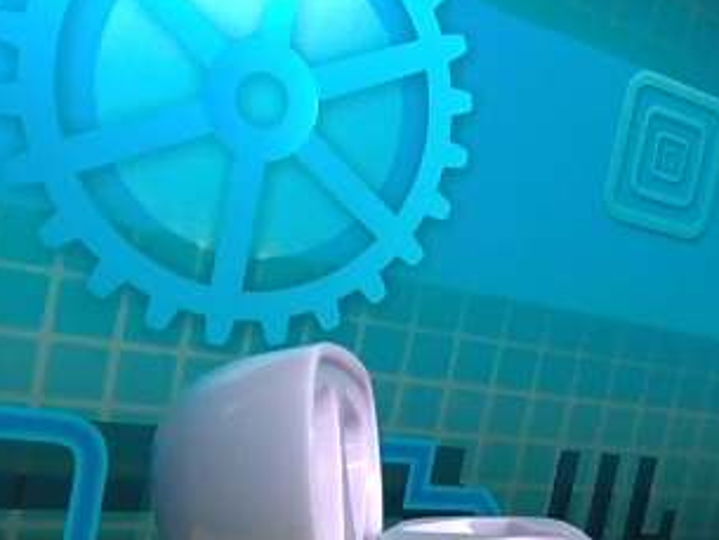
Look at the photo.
From the lens, pixel [133, 170] is about 20.9 in away.
A straight line from pixel [203, 116] to pixel [229, 41] would be 1.8 in long.
Of pixel [430, 444] and pixel [229, 41], the more distant from the viewpoint is pixel [430, 444].
Measured from the camera, pixel [599, 178] is 26.6 in away.
Along the camera's viewing axis, pixel [43, 239] is 20.2 in out.
Looking through the camera, pixel [203, 116] is about 21.5 in away.
The depth at pixel [246, 97] is 21.8 in.
